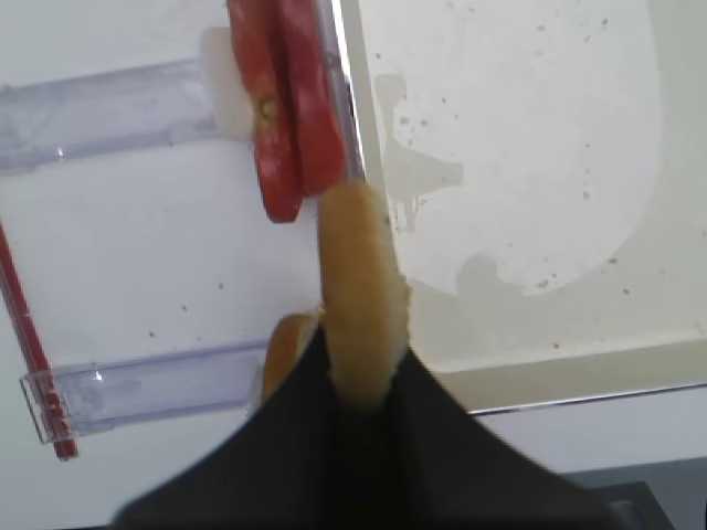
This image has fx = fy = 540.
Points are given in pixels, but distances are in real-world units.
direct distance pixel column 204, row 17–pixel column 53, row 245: 133 millimetres
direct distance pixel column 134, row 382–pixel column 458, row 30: 237 millimetres
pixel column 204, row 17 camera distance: 238 millimetres
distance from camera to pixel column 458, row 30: 237 millimetres
